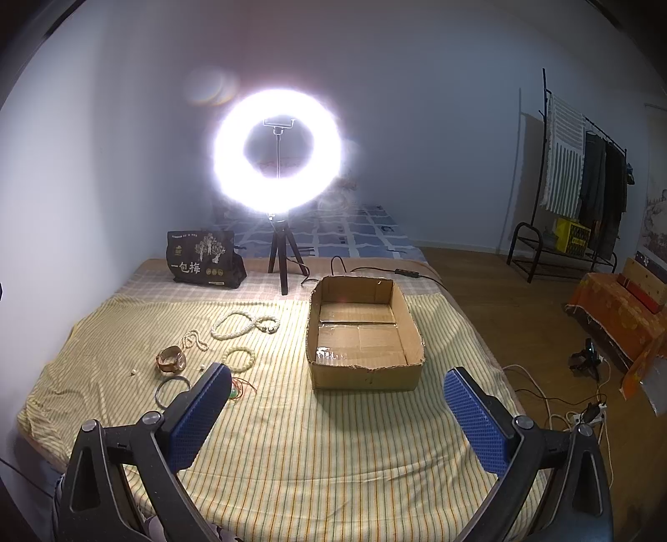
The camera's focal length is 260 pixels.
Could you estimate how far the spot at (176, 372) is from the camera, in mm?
roughly 374mm
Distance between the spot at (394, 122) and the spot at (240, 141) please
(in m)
roughly 1.467m
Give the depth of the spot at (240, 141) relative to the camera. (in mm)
roughly 481mm
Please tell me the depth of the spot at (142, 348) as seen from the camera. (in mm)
roughly 404mm
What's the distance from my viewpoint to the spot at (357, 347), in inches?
roughly 17.8in
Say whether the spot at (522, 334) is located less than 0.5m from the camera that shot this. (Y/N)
N
